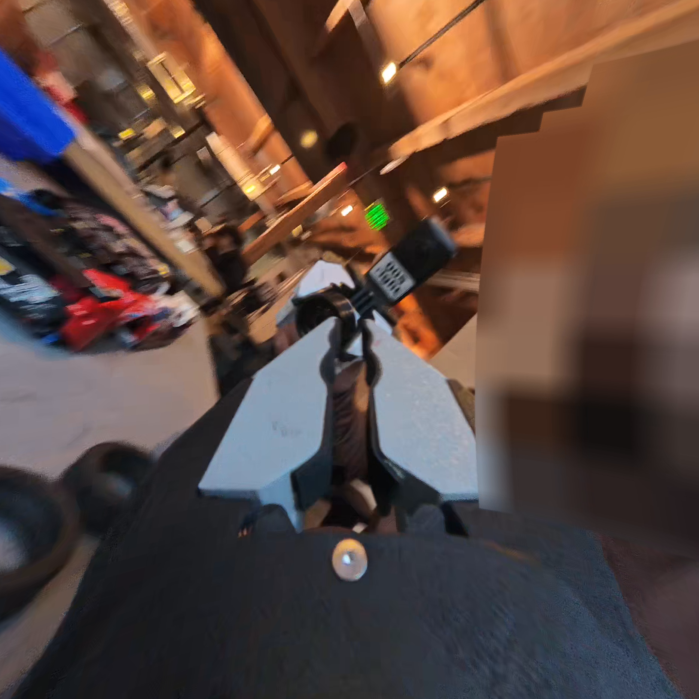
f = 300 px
Give me the range from the camera to the spot at pixel [329, 106]. (in metres) Roughly 3.73 metres
In this picture, how far from the camera is the spot at pixel [449, 5] (metres)? Roughly 2.31 metres
Can you estimate how far the spot at pixel [363, 475] is from the spot at pixel [508, 117] (metres)? Roughly 3.20 metres
Give the depth of the spot at pixel [363, 475] relative to the camera. (in metres) Roughly 0.49 metres
For the spot at pixel [508, 117] and the spot at pixel [219, 161], which is farther from the camera? The spot at pixel [219, 161]
